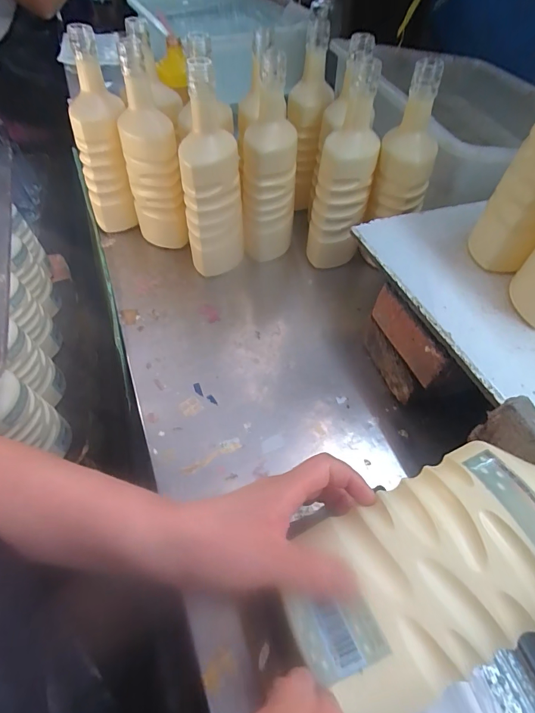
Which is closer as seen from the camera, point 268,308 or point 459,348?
point 459,348

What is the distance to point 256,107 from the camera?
0.487m

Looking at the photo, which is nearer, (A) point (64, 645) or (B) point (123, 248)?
(A) point (64, 645)

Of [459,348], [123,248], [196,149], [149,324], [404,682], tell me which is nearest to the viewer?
[404,682]

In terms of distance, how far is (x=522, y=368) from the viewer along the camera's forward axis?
33.2cm

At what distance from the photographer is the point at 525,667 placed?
30.3 cm

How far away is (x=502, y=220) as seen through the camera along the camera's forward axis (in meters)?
0.387

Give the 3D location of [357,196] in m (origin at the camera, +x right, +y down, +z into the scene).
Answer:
(0.118, -0.211, 0.496)

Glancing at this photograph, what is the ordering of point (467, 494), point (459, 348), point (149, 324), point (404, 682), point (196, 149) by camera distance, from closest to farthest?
point (404, 682), point (467, 494), point (459, 348), point (196, 149), point (149, 324)

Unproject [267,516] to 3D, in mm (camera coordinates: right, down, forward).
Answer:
(0, 102, 243)

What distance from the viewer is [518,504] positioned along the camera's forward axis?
219 mm

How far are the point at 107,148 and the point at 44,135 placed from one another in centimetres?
85.9

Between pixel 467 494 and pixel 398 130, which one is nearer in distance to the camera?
pixel 467 494

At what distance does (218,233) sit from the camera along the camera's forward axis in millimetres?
513

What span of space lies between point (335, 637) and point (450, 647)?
61 mm

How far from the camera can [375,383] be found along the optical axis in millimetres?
469

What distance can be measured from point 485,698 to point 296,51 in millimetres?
1033

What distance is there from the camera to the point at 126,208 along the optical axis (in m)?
0.578

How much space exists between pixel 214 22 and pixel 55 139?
62.9 centimetres

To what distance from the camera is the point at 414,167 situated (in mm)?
462

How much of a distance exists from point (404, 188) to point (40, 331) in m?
0.655

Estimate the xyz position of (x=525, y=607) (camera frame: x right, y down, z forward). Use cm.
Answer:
(14.2, 13.8, 21.0)

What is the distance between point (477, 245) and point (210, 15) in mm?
754
